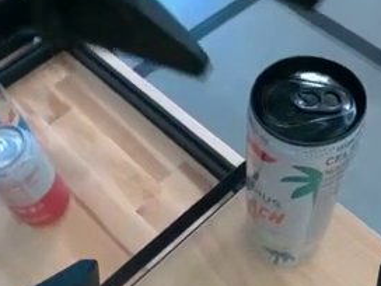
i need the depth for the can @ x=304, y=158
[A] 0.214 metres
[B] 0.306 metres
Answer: [A] 0.214 metres
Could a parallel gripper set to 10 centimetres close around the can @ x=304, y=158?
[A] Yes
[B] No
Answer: [A] Yes
